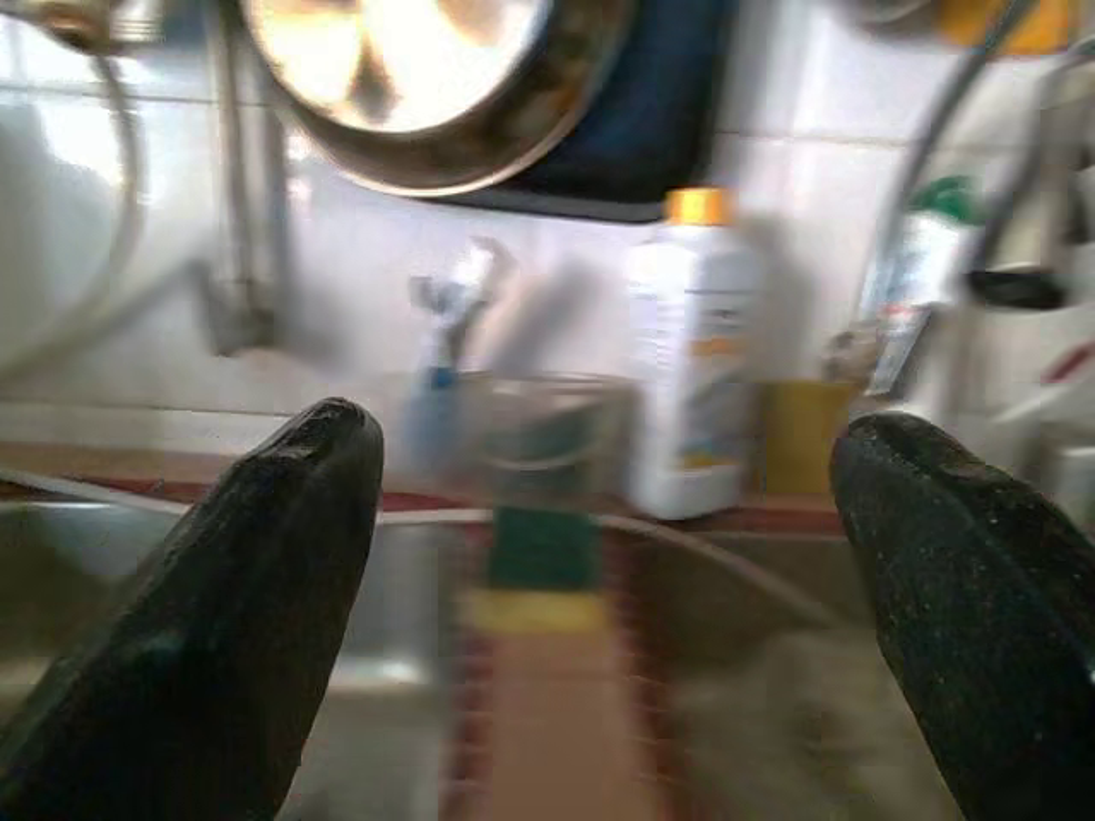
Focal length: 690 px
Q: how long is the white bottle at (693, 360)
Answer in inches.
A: ~8.8 inches
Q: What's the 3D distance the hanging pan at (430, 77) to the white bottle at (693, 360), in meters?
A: ~0.241 meters
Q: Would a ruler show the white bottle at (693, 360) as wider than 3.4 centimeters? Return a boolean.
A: true
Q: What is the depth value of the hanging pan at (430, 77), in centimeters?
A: ~42.5 centimeters
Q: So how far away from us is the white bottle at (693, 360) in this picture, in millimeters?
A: ~450 millimeters
